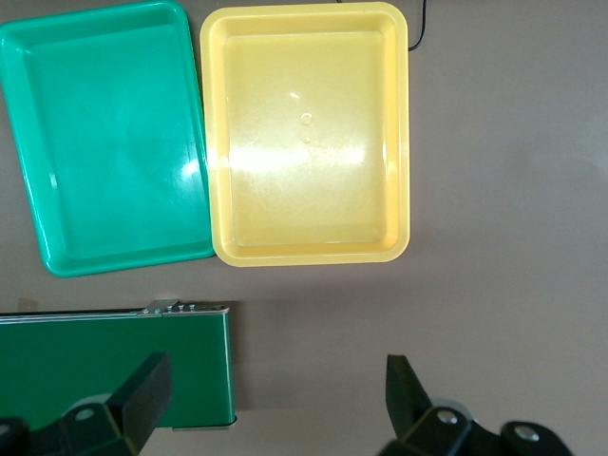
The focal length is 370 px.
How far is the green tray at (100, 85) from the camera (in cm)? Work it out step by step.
Physical size: about 24.6 cm
Edge pixels: (18, 153), (202, 125)
Apparent size = sqrt((202 - 18)^2 + (153 - 125)^2) = 186 px
Distance = focal length * physical size / apparent size = 370 * 24.6 / 186 = 48.9 cm
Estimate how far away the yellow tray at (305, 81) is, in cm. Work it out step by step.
Physical size: about 26.5 cm
Edge pixels: (206, 138), (408, 131)
Apparent size = sqrt((408 - 206)^2 + (138 - 131)^2) = 202 px
Distance = focal length * physical size / apparent size = 370 * 26.5 / 202 = 48.5 cm
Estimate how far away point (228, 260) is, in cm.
49.5
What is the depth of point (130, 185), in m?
0.513
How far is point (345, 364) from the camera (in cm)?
54.1
